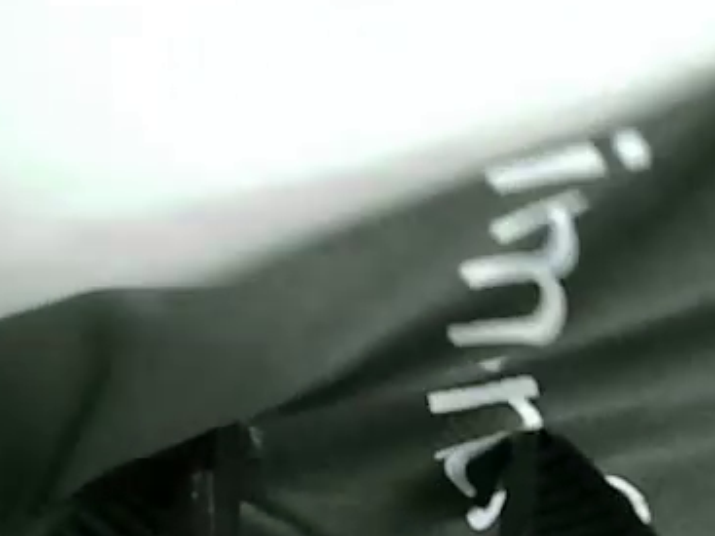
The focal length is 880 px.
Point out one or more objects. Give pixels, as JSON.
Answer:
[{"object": "black shirt", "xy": [696, 357]}]

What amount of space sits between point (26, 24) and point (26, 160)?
0.59 inches

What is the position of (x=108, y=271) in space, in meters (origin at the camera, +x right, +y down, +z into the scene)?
(-0.029, 0.000, 0.100)

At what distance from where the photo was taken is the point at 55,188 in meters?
0.093

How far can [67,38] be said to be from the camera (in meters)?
0.083

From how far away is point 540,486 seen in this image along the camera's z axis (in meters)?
0.113

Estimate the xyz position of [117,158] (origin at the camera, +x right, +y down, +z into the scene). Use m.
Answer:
(-0.026, -0.012, 0.093)

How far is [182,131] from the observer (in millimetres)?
93

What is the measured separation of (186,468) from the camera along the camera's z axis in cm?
11.5

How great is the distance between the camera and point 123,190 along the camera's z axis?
3.75 inches

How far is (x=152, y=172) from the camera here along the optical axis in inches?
3.71

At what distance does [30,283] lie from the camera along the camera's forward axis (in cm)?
9.9

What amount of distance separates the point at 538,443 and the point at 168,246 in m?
0.057
